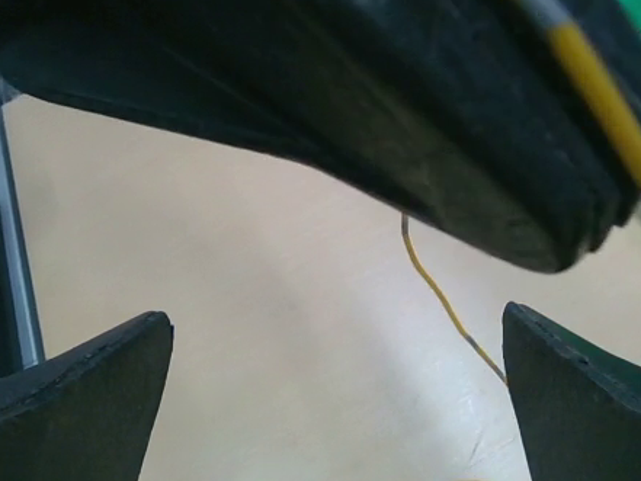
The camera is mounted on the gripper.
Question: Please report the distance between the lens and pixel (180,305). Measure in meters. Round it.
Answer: 0.39 metres

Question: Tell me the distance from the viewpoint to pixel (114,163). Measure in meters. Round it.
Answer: 0.49 metres

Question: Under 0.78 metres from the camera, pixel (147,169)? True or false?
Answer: True

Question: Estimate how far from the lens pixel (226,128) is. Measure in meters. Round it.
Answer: 0.07 metres

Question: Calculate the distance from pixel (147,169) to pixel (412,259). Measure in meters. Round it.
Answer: 0.24 metres

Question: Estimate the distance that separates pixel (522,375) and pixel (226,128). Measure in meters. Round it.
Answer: 0.10 metres

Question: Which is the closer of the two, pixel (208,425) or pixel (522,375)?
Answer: Pixel (522,375)

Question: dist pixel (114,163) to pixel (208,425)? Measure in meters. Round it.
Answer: 0.25 metres

